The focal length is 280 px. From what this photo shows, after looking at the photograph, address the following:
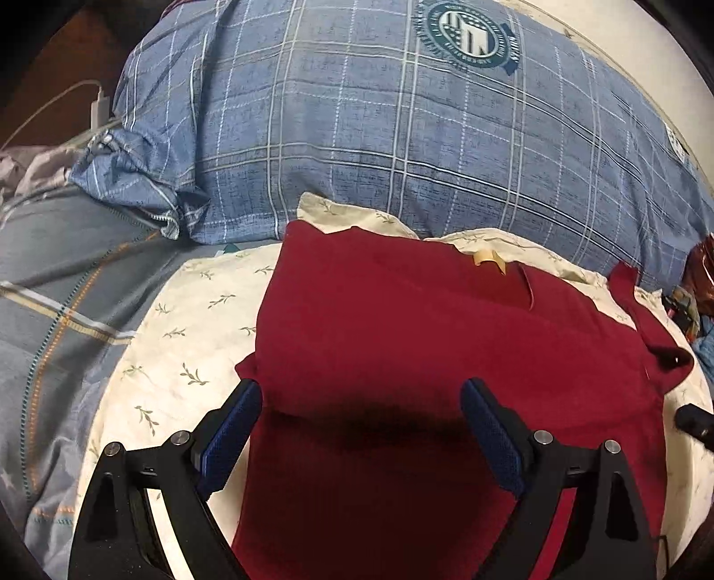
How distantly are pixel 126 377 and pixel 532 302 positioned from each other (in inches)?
14.78

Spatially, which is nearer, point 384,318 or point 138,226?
point 384,318

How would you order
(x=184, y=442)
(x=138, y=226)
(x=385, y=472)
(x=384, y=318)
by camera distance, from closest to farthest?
1. (x=184, y=442)
2. (x=385, y=472)
3. (x=384, y=318)
4. (x=138, y=226)

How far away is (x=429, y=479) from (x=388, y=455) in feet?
0.087

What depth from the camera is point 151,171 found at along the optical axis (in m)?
0.245

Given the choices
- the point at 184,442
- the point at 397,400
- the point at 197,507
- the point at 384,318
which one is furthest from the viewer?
the point at 384,318

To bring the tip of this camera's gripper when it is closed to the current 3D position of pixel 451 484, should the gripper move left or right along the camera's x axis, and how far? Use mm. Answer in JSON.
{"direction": "right", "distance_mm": 49}

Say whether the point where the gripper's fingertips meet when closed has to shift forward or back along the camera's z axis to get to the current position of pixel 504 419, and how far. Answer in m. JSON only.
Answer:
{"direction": "back", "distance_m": 0.051}

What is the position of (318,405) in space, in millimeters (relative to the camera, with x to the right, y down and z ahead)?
(-22, 55, 146)

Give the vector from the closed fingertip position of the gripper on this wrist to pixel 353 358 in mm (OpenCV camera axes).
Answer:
(-3, -6, 24)

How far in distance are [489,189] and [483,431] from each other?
12.27 inches

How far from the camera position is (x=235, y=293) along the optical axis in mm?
223

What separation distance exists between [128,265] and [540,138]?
0.532 m

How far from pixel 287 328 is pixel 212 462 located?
4.10 inches

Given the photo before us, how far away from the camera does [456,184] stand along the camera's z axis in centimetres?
30.1

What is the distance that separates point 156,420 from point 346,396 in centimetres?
12.6

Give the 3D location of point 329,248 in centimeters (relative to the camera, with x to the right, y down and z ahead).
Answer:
(-2.3, -4.5, 21.4)

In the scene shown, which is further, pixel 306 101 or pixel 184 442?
pixel 306 101

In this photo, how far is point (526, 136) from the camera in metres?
0.272

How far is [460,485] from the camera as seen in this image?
0.389 ft

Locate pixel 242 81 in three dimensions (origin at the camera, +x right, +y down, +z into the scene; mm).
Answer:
(-145, -281, 242)

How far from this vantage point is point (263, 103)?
0.256m

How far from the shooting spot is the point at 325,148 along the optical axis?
0.282 meters

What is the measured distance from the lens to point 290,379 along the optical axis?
0.494ft

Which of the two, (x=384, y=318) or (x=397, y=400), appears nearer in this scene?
(x=397, y=400)

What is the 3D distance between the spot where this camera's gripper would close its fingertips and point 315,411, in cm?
3.6

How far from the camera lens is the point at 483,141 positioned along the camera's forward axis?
10.99 inches
